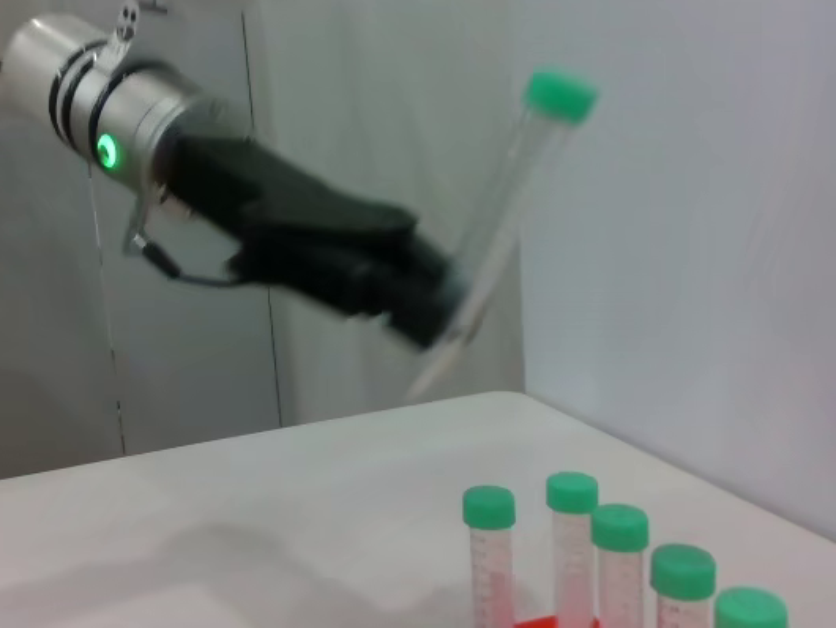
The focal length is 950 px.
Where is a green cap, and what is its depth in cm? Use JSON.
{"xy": [491, 510], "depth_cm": 39.6}
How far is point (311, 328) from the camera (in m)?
2.038
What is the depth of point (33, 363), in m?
2.206
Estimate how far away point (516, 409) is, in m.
0.925
